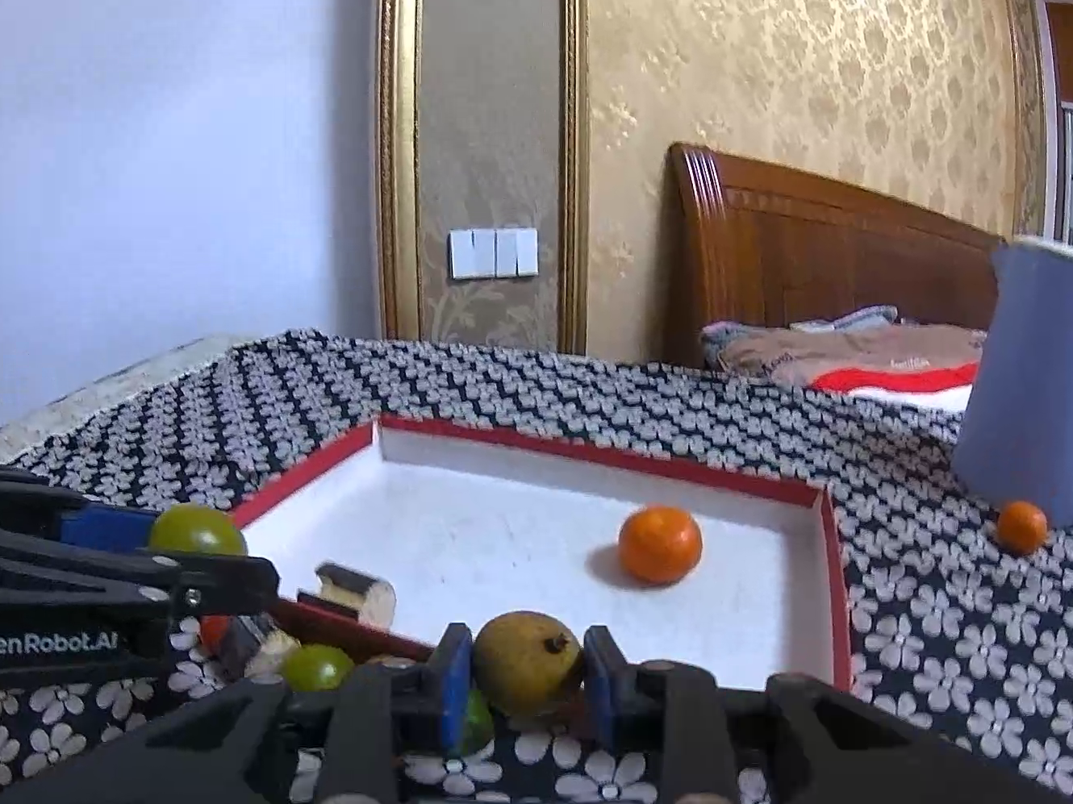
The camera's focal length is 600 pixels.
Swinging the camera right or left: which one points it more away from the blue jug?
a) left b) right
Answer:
a)
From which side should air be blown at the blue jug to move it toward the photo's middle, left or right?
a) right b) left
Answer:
a)
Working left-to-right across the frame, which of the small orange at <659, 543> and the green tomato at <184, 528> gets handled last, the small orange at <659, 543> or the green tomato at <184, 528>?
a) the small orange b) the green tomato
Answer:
a)
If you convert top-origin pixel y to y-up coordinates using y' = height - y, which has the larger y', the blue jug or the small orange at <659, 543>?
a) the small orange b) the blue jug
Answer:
b)
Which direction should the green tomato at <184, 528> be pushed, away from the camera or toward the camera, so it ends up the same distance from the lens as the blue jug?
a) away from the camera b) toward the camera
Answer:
a)
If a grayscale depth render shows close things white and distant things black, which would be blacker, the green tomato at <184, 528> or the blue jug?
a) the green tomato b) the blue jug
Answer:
b)
